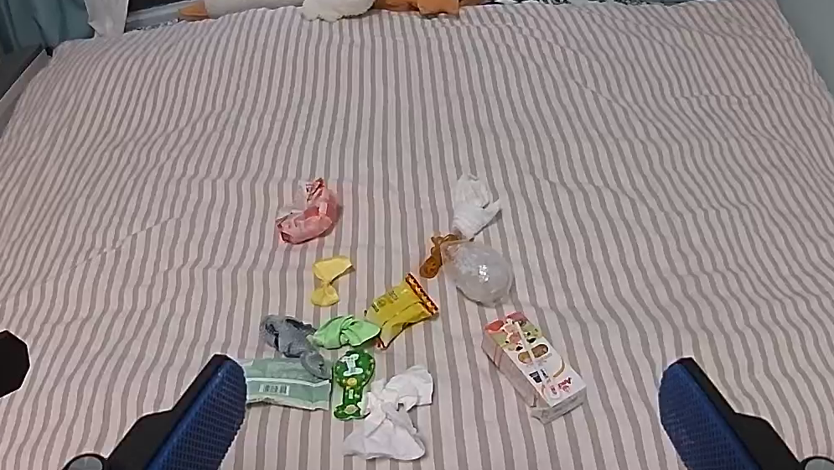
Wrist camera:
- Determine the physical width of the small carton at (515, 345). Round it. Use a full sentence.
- Side to side, the width of the small carton at (515, 345) is about 6 centimeters.
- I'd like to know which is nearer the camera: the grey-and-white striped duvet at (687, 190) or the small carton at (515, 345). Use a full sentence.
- The grey-and-white striped duvet at (687, 190) and the small carton at (515, 345) differ in depth, and the closer of them is the small carton.
